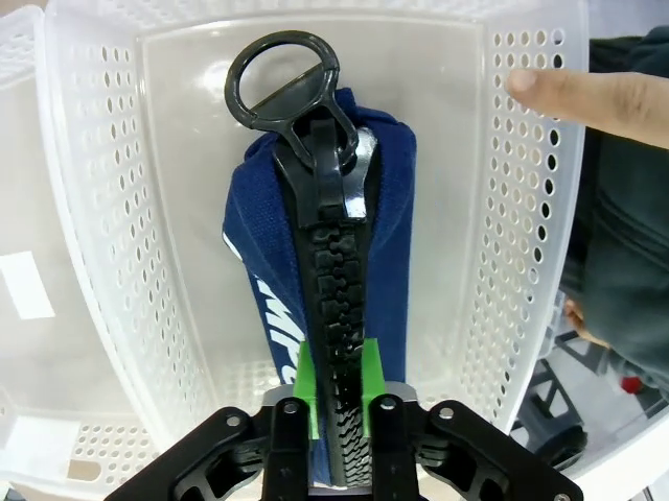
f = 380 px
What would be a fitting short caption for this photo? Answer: Gripper holding an oversized zipper above a basket
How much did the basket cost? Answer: Can't tell from the photo
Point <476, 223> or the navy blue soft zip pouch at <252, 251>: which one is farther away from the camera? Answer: point <476, 223>
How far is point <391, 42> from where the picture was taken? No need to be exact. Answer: ~176 mm
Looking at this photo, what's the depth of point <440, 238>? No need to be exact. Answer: ~229 mm
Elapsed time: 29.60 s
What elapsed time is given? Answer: 29.60 s
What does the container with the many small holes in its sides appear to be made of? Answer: It appears to be made of white, translucent plastic.
